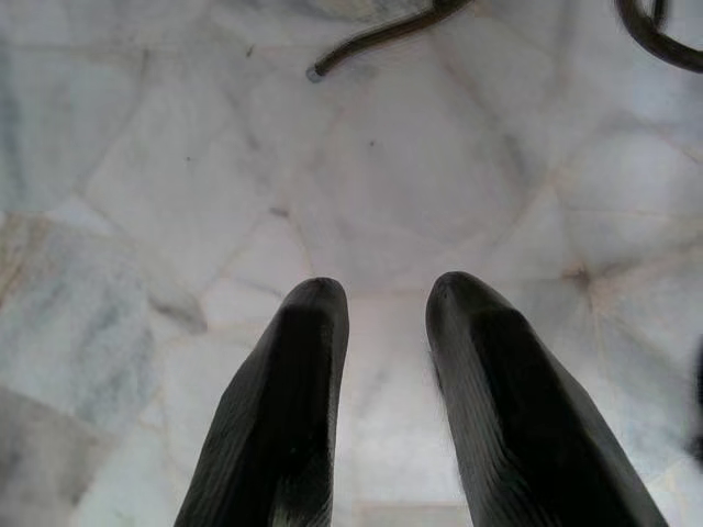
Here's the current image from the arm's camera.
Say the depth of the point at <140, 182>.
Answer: The image puts the point at <140, 182> at a depth of 80.5 centimetres.
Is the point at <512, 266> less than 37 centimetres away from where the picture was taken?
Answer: no
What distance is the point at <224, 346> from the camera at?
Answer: By my estimate, the point at <224, 346> is 74.0 centimetres from the camera.
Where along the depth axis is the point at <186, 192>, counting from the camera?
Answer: By my estimate, the point at <186, 192> is 78.7 centimetres from the camera.
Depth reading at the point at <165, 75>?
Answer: From where the picture was taken, the point at <165, 75> is about 80.3 centimetres away.
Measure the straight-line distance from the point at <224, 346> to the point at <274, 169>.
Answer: The real-world distance between the point at <224, 346> and the point at <274, 169> is approximately 30.6 centimetres.
